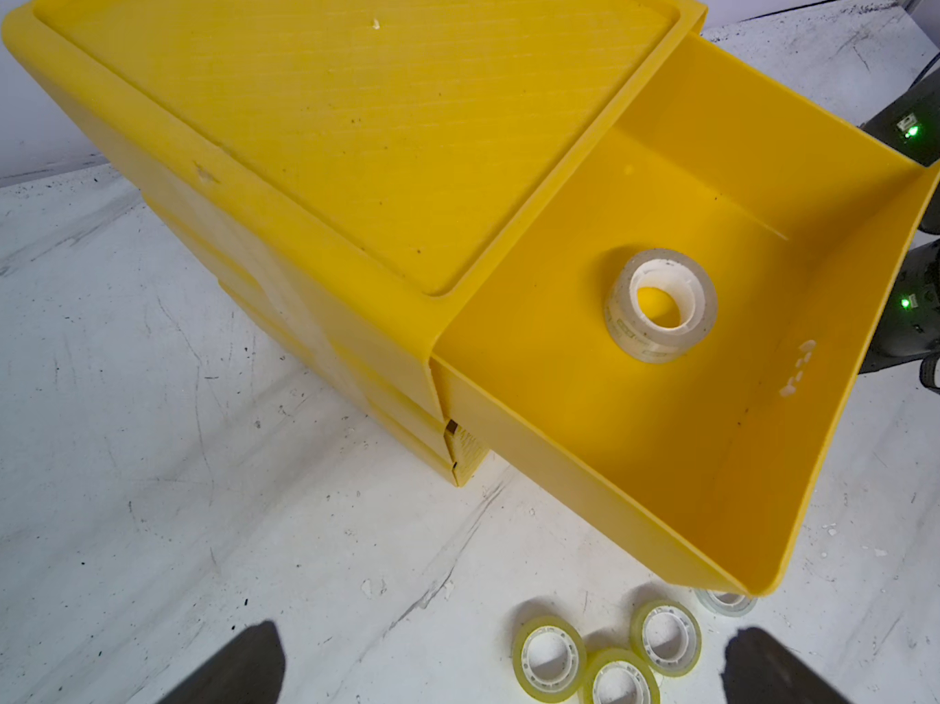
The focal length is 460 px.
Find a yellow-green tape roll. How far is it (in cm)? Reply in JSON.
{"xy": [618, 696], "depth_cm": 30.0}
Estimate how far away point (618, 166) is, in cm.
25.0
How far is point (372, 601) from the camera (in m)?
0.314
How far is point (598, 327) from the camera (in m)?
0.219
